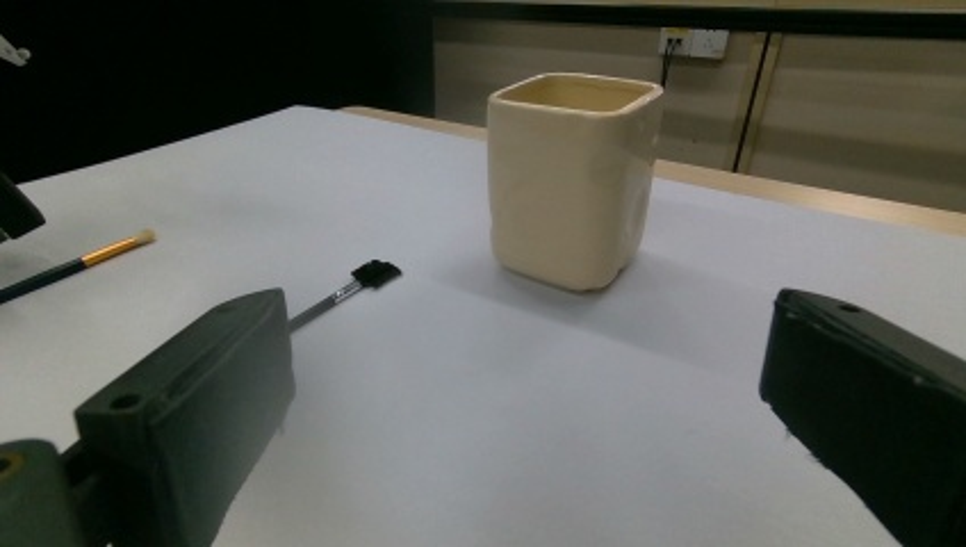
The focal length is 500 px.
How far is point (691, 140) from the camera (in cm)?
147.0
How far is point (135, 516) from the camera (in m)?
0.058
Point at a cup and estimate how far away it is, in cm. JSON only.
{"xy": [575, 176], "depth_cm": 25.7}
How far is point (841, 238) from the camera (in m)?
0.349
